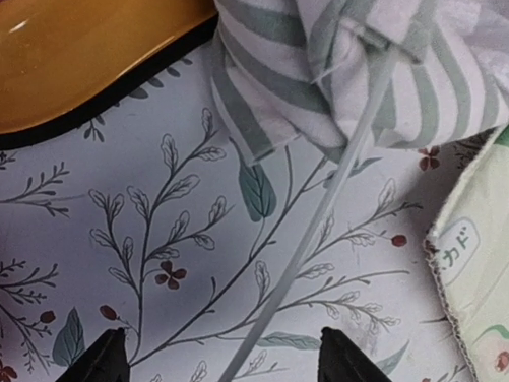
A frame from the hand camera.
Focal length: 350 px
- Image up/down needed from the tool axis for the orange double pet bowl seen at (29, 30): Up.
- left or right from the jaws to the orange double pet bowl: Left.
- viewer distance to the orange double pet bowl: 10.8cm.
